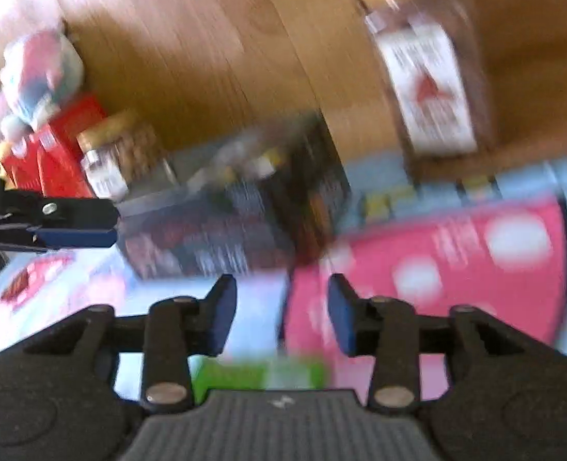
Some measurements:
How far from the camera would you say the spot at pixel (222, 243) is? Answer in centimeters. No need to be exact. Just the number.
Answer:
28
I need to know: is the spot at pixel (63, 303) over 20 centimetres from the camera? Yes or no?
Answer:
Yes.
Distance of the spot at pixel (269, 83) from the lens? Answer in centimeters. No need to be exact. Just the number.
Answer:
43
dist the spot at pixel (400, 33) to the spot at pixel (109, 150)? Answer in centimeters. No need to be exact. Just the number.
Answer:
35
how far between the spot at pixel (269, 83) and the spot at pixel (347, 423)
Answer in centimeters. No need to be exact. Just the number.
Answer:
43
